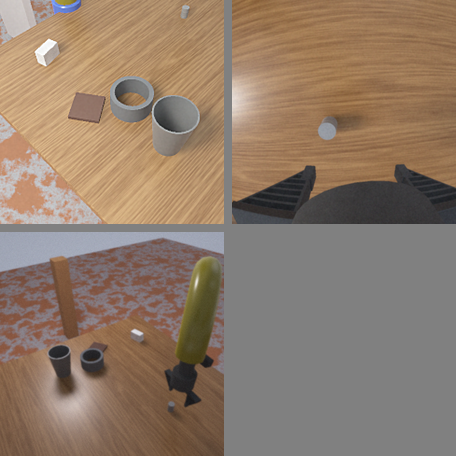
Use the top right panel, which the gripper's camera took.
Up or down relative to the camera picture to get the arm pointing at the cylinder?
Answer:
Up.
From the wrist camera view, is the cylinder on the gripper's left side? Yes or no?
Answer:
Yes.
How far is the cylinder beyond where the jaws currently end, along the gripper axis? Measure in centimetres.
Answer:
6.8 cm.
